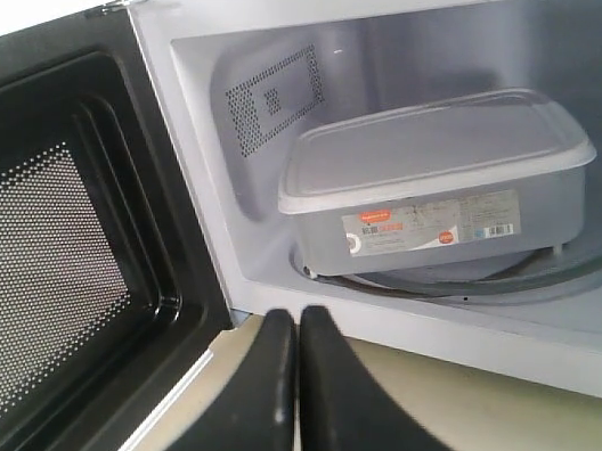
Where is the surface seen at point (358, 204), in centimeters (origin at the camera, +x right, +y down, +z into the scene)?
(3.5, -1.3, 33.7)

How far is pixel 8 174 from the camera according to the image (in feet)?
1.007

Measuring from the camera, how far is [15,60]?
0.286 metres

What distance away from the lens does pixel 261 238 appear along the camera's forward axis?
42.2 centimetres

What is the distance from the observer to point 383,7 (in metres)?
0.250

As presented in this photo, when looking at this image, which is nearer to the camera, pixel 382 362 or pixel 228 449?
pixel 228 449

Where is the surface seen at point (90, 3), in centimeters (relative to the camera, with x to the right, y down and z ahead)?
(-12.1, -12.8, 31.9)

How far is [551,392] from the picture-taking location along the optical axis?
34.3 cm

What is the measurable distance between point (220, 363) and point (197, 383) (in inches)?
0.77

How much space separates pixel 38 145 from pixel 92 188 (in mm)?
44

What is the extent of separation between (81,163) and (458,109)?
27.1 centimetres

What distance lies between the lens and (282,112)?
1.576 ft

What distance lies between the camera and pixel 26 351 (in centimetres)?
31.1

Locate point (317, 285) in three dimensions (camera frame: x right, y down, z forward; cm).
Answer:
(1.1, 4.1, 38.6)

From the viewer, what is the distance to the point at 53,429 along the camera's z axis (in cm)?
31.2

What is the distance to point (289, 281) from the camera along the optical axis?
0.397 meters

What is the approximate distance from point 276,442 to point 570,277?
0.320 meters

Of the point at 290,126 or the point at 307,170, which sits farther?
the point at 290,126

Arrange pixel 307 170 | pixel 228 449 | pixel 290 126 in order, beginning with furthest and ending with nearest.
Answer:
1. pixel 290 126
2. pixel 307 170
3. pixel 228 449

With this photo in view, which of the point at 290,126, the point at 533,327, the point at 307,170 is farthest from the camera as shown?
the point at 290,126

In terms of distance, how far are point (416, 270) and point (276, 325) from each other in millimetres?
269

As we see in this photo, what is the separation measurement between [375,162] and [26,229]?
21.5 cm
